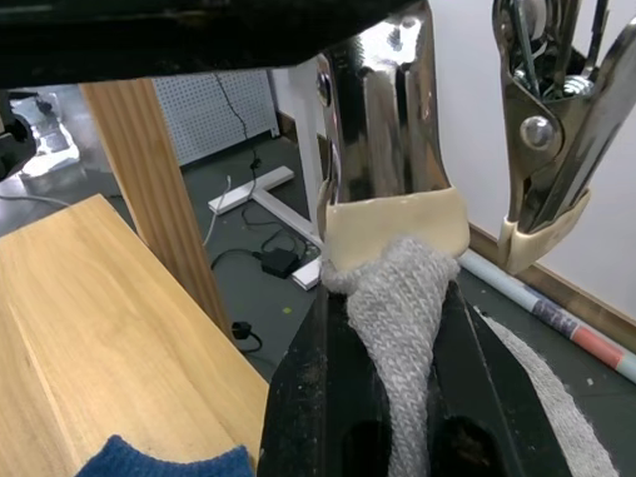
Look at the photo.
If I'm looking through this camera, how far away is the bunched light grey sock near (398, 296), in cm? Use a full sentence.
The distance from the camera to the bunched light grey sock near (398, 296) is 6.9 cm.
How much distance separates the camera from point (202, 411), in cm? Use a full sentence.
From the lens, point (202, 411) is about 28.5 cm away.
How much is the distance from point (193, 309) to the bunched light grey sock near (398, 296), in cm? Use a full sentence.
distance from point (193, 309) to the bunched light grey sock near (398, 296) is roughly 30.1 cm
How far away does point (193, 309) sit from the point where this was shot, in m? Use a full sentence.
Looking through the camera, point (193, 309) is about 0.351 m away.
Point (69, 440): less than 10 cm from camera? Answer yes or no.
No.
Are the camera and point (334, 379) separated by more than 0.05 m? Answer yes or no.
Yes.
